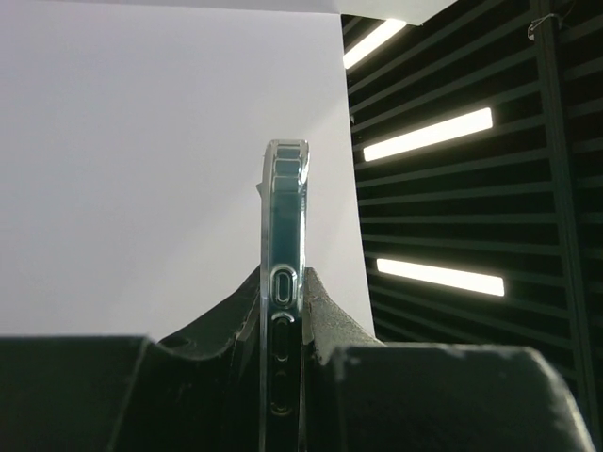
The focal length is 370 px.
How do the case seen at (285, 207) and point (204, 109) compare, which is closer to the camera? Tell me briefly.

The closer one is the case seen at (285, 207).

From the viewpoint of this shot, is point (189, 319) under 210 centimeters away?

Yep

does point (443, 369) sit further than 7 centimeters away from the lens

Nope

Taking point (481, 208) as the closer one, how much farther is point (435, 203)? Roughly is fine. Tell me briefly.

That's about 34 centimeters.

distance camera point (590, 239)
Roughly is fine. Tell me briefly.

Estimated at 165 centimeters.

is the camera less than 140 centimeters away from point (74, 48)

Yep

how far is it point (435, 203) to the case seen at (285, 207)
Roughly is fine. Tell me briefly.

approx 254 centimeters

